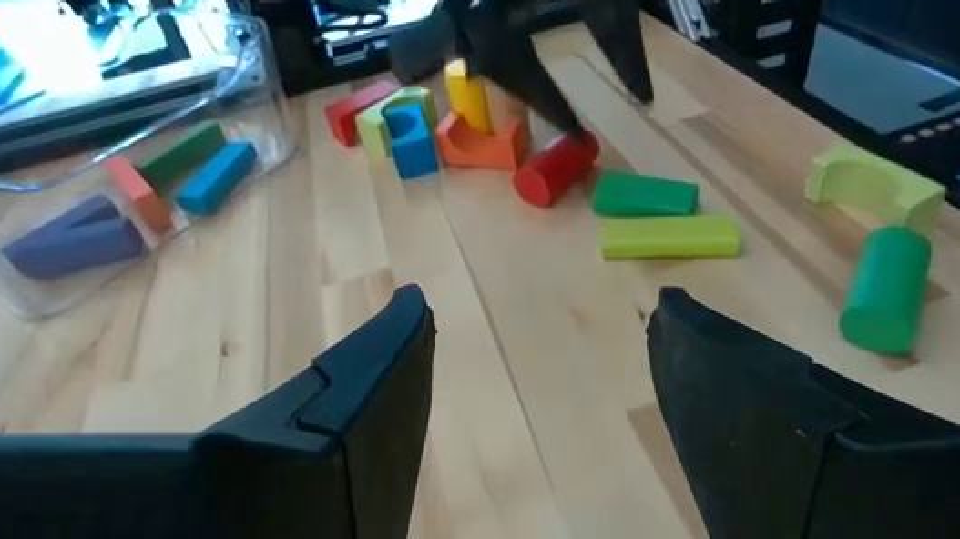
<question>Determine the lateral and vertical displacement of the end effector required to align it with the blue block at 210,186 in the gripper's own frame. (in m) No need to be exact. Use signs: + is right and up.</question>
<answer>-0.22, -0.07</answer>
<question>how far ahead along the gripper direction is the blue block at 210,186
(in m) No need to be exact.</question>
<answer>0.33</answer>
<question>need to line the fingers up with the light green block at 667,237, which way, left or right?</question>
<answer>right</answer>
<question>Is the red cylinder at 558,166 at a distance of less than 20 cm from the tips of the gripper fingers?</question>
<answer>No.</answer>
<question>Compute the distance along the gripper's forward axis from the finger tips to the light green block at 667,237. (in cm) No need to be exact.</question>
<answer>21</answer>
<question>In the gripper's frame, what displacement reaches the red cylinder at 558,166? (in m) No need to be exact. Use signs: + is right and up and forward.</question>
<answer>0.04, -0.05, 0.28</answer>
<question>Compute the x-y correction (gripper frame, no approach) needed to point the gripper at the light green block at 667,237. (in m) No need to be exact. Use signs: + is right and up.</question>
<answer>0.09, -0.07</answer>
